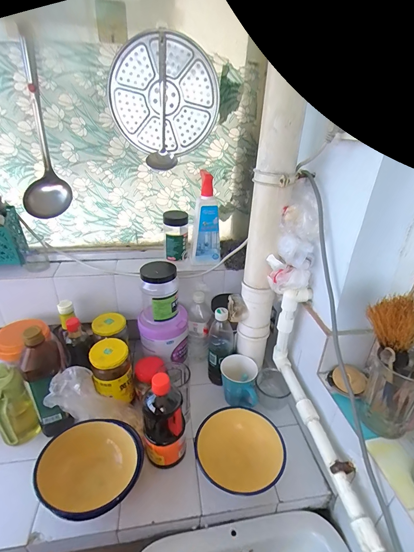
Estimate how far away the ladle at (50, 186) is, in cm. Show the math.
Endpoints: (32, 42), (34, 217)
Actual size ≈ 37.3 cm
Size in pixels = sqrt((34 - 32)^2 + (217 - 42)^2) = 175 px
Focal length ≈ 300 px
Depth = focal length * actual size / size in pixels = 300 * 37.3 / 175 = 63.9 cm
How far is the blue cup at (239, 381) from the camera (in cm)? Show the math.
Endpoints: (239, 354), (239, 407)
Actual size ≈ 13.0 cm
Size in pixels = 407 - 354 = 53 px
Depth = focal length * actual size / size in pixels = 300 * 13.0 / 53 = 73.6 cm
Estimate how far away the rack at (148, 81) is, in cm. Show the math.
Endpoints: (173, 30), (173, 156)
Actual size ≈ 28.5 cm
Size in pixels = 156 - 30 = 126 px
Depth = focal length * actual size / size in pixels = 300 * 28.5 / 126 = 67.9 cm
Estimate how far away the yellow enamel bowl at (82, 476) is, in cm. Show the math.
Endpoints: (33, 471), (141, 471)
Actual size ≈ 20.5 cm
Size in pixels = 141 - 33 = 108 px
Depth = focal length * actual size / size in pixels = 300 * 20.5 / 108 = 56.9 cm
